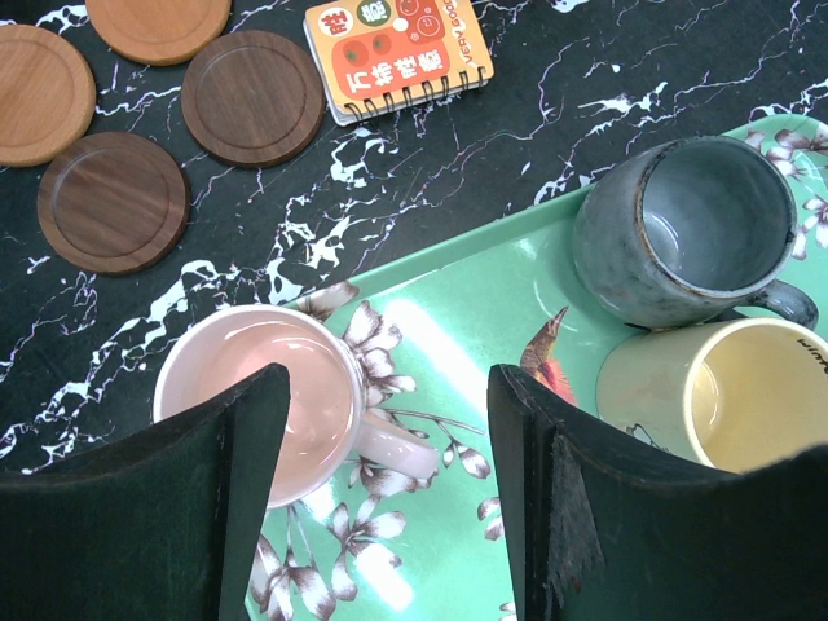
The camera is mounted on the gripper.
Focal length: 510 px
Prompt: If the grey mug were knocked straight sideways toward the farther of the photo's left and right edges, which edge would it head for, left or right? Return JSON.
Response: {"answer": "left"}

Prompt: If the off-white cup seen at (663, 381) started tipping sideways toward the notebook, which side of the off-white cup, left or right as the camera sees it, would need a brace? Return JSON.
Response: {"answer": "left"}

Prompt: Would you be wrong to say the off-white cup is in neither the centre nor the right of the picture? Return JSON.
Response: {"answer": "yes"}

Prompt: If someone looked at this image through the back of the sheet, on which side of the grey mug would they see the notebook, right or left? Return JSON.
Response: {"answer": "right"}

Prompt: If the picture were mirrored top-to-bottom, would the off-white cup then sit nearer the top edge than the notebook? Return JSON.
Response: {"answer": "yes"}

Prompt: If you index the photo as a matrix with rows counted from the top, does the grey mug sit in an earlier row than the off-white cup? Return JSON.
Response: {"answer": "yes"}

